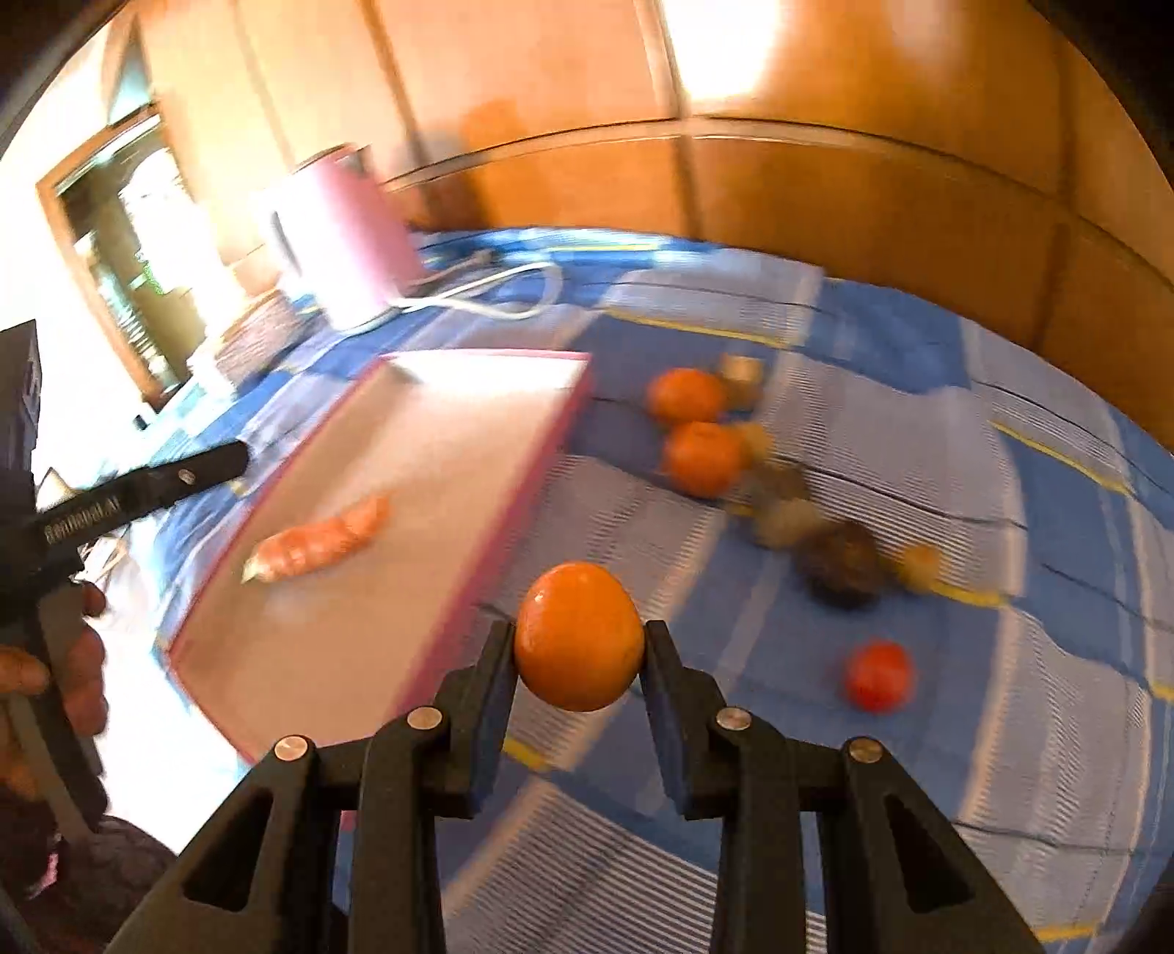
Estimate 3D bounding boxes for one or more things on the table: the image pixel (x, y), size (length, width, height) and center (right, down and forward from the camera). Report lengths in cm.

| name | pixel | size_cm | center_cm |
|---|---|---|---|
| red tomato | [880, 675] | [2.9, 2.7, 1.9] | [11.7, 7.9, 14.0] |
| small yellow fruit | [919, 566] | [2.4, 1.8, 2.1] | [15.3, 4.1, 16.6] |

